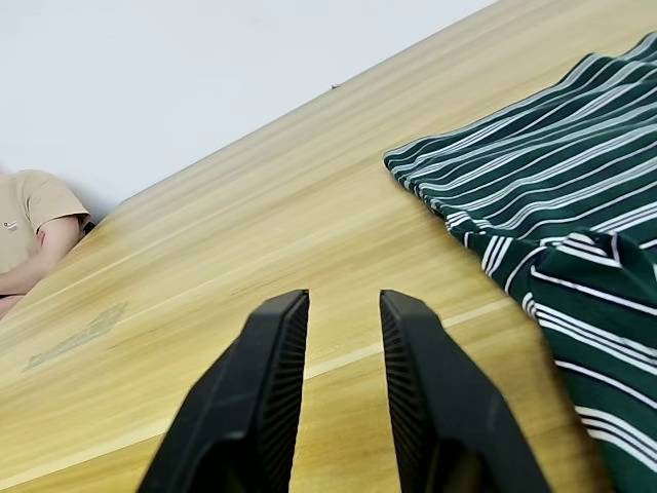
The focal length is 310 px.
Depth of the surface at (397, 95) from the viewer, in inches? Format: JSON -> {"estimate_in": 18.7}
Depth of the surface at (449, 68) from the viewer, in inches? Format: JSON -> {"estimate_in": 18.2}
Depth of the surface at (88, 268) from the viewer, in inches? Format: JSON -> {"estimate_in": 19.7}
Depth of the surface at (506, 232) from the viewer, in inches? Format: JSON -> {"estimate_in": 7.3}
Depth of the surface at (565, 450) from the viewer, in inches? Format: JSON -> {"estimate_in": 4.6}
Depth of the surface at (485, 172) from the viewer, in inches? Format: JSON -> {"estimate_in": 9.4}
